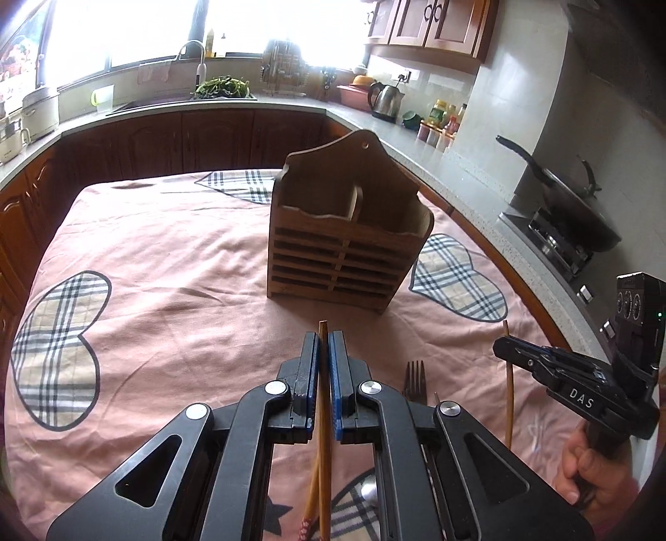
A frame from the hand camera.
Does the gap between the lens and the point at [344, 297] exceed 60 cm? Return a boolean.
False
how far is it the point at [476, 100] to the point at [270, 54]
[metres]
1.143 m
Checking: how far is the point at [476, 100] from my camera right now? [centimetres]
66.1 cm
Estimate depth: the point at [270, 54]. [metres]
1.063 m
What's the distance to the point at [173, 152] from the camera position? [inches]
39.5 in
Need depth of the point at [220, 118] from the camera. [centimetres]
97.6 cm
